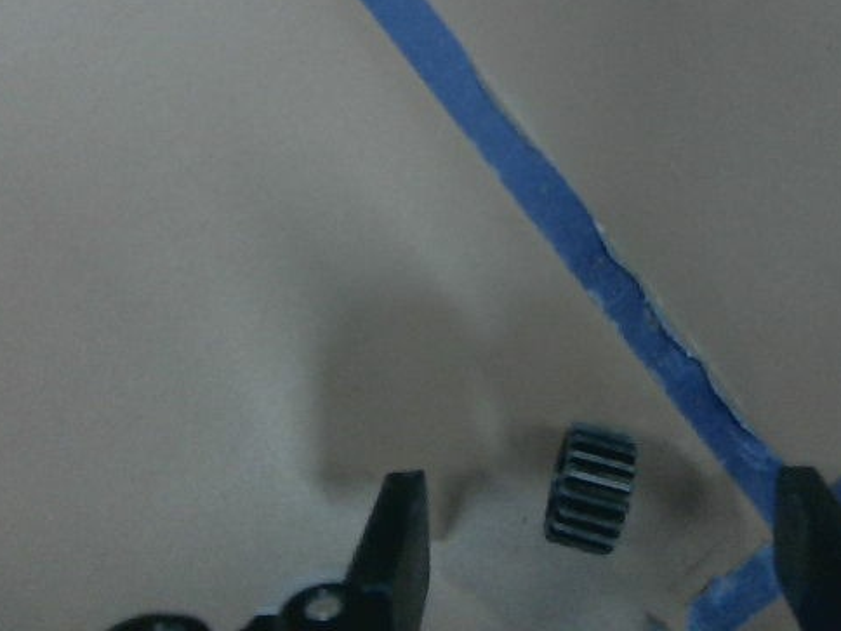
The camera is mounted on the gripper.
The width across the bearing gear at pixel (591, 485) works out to 15 mm.
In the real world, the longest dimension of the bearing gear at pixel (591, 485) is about 22 mm.
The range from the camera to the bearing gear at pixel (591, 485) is 148 mm.
